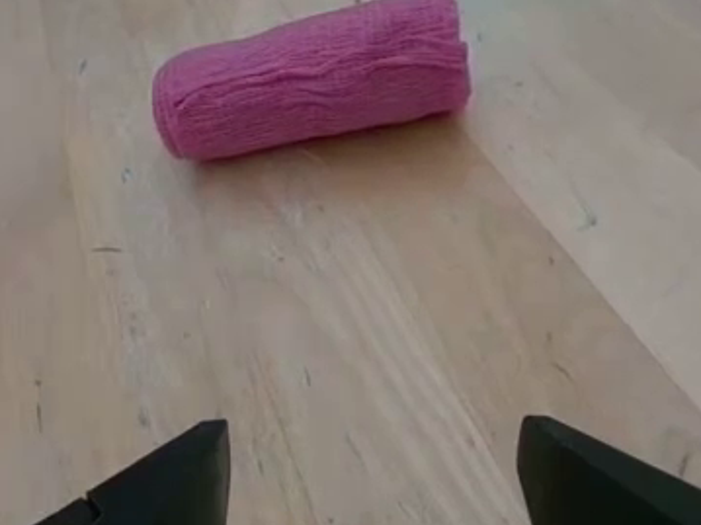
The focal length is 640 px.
The pink roll has a width of 4 centimeters.
The overall length of the pink roll works out to 11 centimeters.
The picture puts the pink roll at a depth of 21 centimeters.
